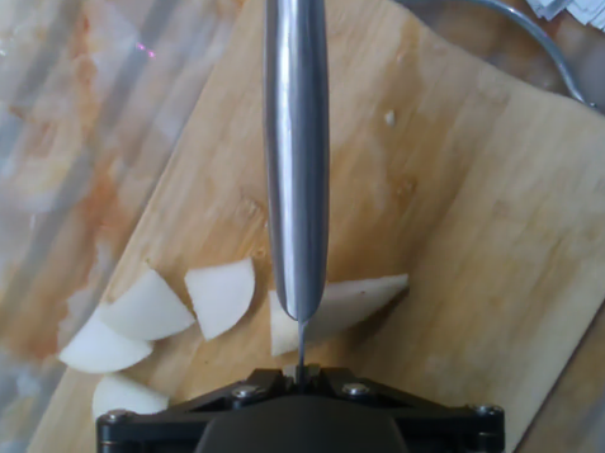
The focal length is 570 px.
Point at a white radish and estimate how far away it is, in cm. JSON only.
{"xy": [149, 315], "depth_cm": 28.0}
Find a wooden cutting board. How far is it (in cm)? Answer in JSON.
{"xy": [499, 190], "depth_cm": 29.5}
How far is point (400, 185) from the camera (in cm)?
29.2
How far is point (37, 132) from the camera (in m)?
0.296
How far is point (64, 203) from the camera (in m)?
0.302
